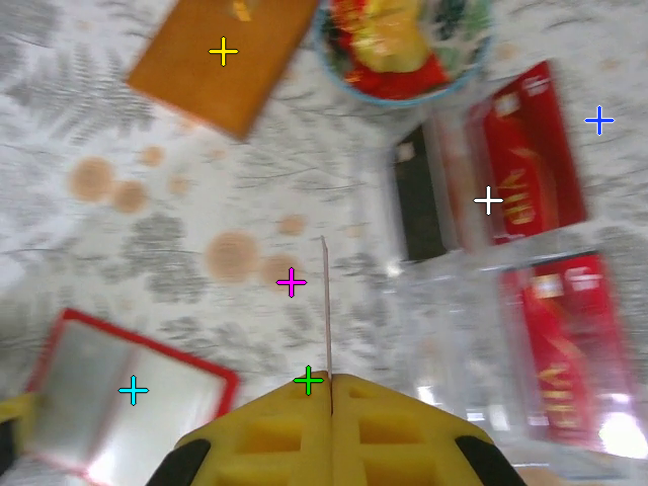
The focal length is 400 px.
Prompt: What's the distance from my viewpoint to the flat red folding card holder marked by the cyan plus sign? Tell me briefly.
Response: I'd say 0.292 meters.

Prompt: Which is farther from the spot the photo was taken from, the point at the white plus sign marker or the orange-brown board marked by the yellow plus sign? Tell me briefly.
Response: It would be the orange-brown board marked by the yellow plus sign.

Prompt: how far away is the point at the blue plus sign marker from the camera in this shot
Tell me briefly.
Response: Depth: 0.300 meters.

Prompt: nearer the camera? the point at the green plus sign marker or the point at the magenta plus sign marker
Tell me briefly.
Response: It looks like the point at the green plus sign marker is nearer.

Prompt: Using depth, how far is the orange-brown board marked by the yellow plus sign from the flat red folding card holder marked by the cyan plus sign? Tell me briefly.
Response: They're about 0.281 meters apart.

